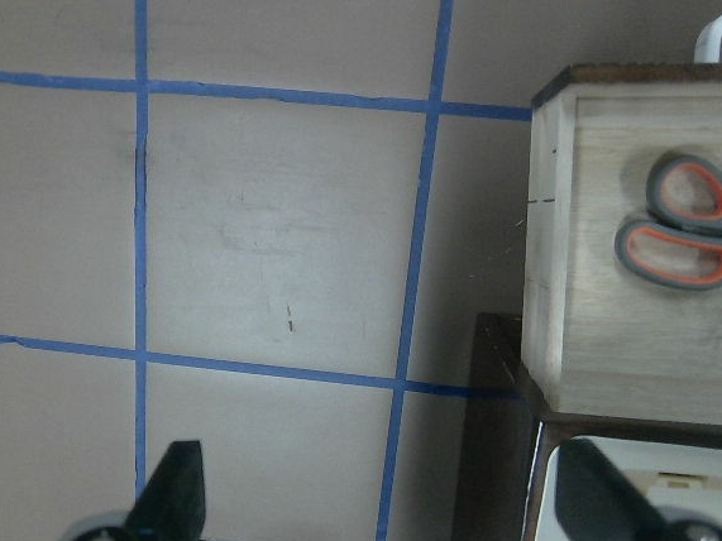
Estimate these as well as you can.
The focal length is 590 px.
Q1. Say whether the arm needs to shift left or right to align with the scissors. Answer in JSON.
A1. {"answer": "right"}

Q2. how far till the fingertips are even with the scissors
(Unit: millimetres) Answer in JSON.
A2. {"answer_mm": 217}

